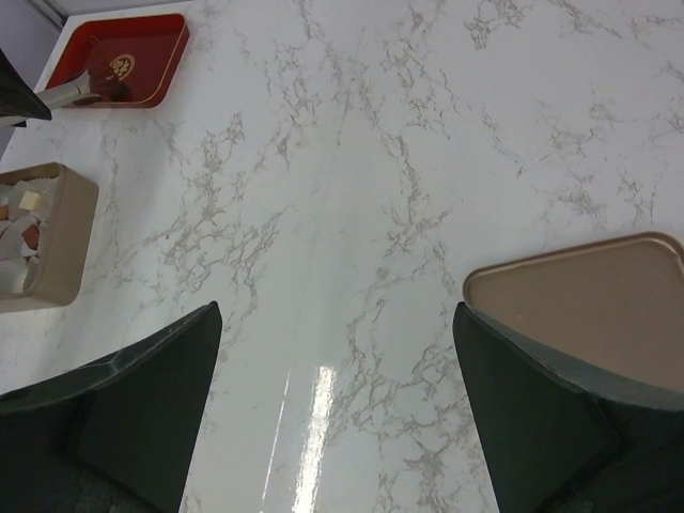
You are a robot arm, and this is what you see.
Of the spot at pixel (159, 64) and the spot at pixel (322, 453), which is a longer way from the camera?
Comparing the spot at pixel (322, 453) and the spot at pixel (159, 64), the more distant object is the spot at pixel (159, 64).
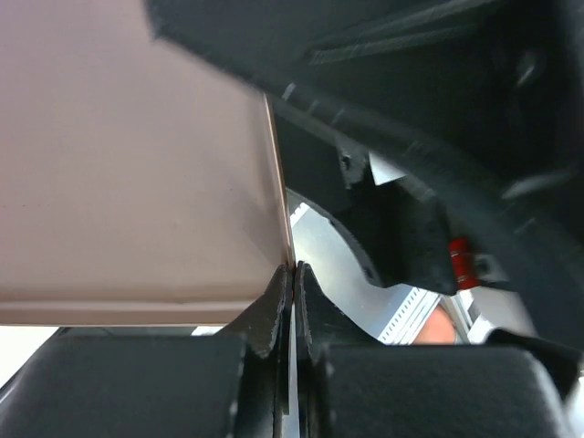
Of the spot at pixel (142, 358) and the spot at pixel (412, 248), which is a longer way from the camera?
Comparing the spot at pixel (412, 248) and the spot at pixel (142, 358), the more distant object is the spot at pixel (412, 248).
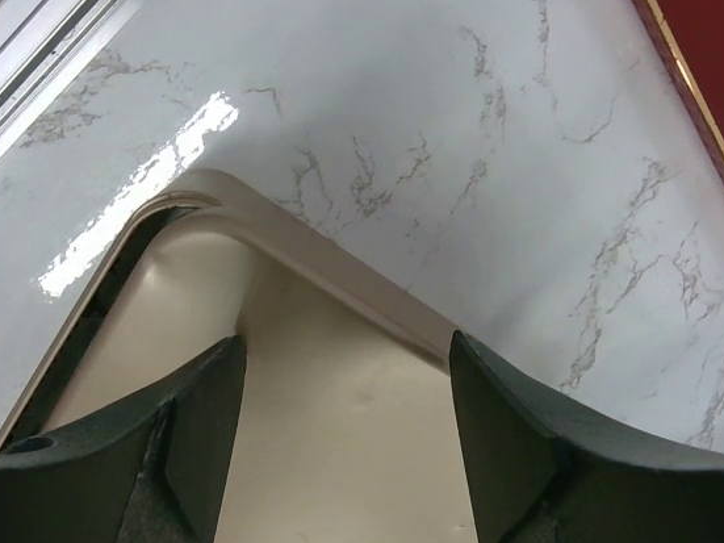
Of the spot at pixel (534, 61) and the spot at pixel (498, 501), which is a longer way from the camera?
Comparing the spot at pixel (498, 501) and the spot at pixel (534, 61), the more distant object is the spot at pixel (534, 61).
